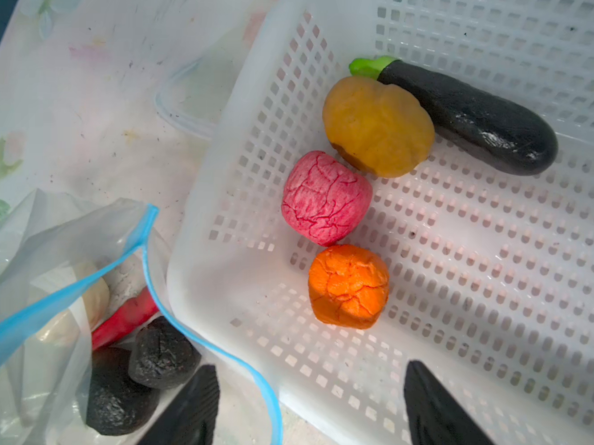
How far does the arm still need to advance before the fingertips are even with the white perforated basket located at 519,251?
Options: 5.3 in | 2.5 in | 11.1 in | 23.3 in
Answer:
5.3 in
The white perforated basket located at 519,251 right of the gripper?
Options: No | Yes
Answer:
Yes
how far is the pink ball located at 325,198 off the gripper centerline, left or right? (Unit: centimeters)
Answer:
Right by 1.5 cm.
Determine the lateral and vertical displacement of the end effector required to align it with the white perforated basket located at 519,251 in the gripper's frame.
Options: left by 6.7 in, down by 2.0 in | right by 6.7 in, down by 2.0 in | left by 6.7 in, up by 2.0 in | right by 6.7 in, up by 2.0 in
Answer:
right by 6.7 in, down by 2.0 in
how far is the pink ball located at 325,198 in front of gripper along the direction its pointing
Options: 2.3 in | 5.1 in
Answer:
5.1 in
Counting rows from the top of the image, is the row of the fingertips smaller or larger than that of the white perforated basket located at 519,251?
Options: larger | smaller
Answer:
larger
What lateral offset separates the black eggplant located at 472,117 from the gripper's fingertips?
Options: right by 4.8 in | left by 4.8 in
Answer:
right by 4.8 in
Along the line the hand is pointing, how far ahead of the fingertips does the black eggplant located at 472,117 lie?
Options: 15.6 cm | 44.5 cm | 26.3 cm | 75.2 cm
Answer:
15.6 cm
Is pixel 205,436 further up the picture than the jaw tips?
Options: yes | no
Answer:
no
